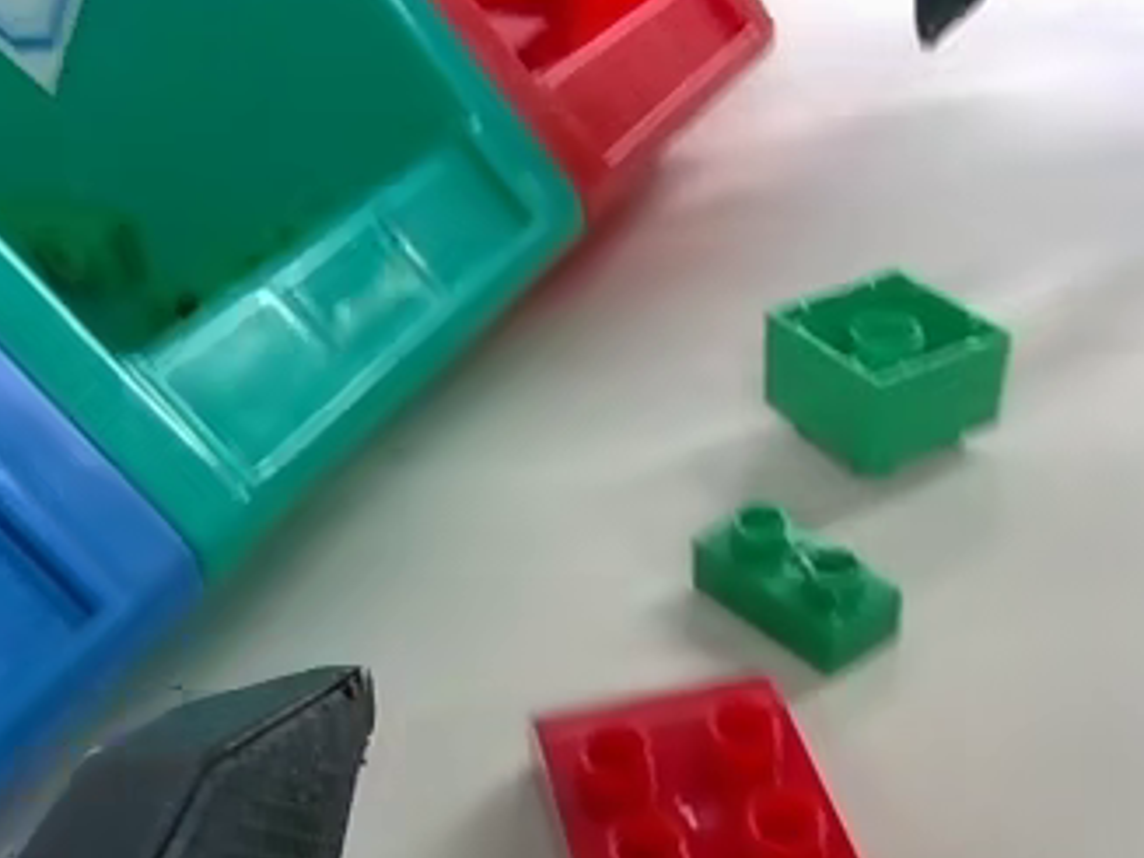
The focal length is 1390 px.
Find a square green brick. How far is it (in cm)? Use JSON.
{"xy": [799, 590], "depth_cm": 20.5}
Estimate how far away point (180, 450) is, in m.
0.176
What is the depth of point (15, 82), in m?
0.269
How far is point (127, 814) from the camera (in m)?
0.073
